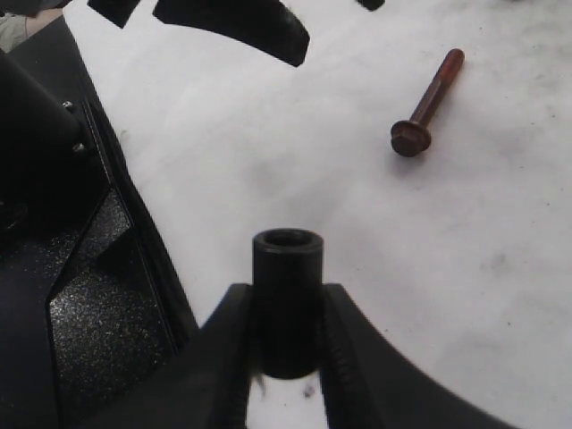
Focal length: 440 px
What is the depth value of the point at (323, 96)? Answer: 0.278 meters
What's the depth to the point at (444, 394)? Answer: 0.070 meters
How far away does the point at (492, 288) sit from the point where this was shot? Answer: 0.174 meters
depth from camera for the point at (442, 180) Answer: 0.211 meters
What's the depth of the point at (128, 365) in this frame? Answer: 0.216 meters
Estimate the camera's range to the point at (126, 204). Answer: 0.289 meters
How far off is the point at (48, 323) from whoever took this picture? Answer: 0.251 meters
